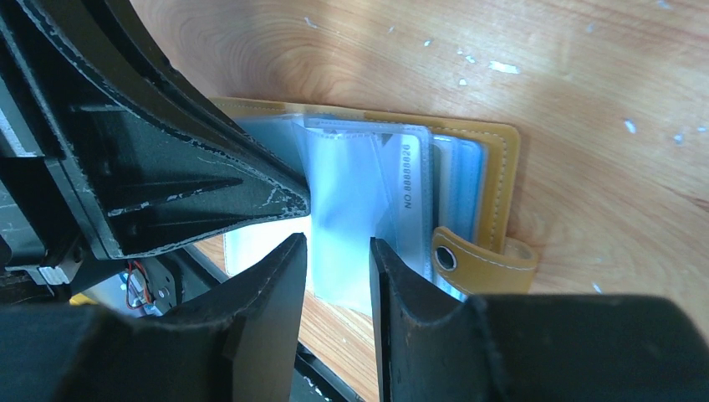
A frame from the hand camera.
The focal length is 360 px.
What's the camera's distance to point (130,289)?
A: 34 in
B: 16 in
B

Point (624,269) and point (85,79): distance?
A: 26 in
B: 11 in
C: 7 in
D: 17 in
C

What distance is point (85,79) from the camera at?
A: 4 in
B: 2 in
A

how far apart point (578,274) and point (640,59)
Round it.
3 in

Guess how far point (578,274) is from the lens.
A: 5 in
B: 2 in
A

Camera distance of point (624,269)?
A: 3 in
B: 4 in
B

